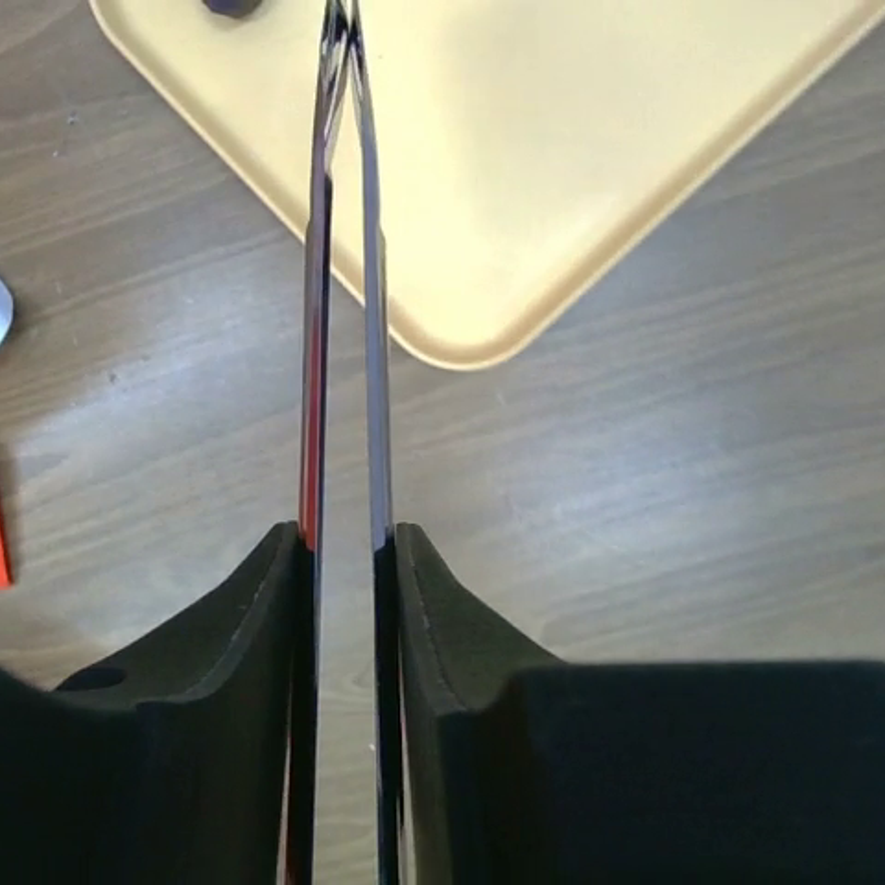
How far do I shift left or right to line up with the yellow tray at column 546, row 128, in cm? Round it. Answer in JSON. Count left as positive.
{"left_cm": -7}

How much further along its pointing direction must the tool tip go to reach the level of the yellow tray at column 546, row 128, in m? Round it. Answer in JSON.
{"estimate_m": 0.18}

